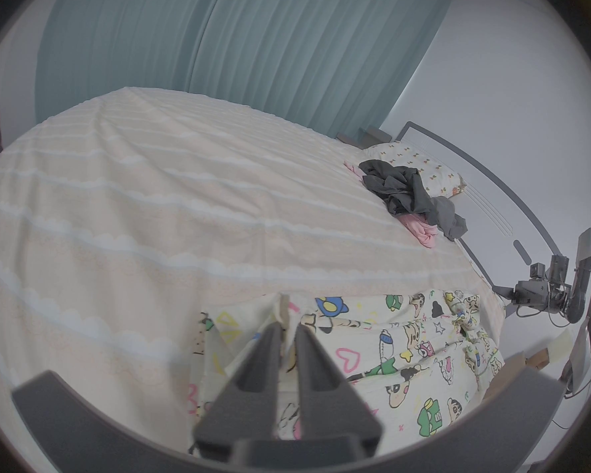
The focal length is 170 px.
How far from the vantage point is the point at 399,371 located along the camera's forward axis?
0.427 ft

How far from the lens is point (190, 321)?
10.7 centimetres

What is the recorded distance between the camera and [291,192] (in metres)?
0.30

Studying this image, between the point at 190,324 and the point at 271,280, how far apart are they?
0.08 metres

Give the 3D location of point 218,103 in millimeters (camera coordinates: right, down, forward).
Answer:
(-365, -639, 653)

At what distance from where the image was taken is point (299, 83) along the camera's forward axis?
1023 millimetres

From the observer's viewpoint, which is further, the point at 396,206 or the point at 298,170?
the point at 396,206

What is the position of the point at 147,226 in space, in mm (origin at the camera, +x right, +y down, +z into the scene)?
(-147, -10, 137)

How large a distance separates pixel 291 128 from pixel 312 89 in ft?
2.20

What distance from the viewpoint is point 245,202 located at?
0.753 feet

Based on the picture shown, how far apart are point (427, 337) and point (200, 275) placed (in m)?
0.30

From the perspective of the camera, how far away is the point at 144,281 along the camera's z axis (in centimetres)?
10.7

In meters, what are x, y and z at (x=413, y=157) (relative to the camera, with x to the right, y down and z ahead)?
(0.845, -0.557, 1.017)

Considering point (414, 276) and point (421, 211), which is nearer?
point (414, 276)

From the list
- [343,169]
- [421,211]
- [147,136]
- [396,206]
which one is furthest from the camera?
[343,169]

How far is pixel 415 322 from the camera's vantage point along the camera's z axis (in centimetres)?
19.1

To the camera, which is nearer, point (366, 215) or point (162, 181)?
point (162, 181)

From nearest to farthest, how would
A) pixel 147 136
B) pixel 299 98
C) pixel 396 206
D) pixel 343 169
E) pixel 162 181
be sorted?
pixel 162 181, pixel 147 136, pixel 396 206, pixel 343 169, pixel 299 98

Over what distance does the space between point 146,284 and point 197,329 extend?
5.5 cm

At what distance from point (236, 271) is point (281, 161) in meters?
0.31

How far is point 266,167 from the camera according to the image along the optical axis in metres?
0.33

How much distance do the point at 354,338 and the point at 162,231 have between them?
0.20 meters

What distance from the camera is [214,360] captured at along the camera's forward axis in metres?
0.09
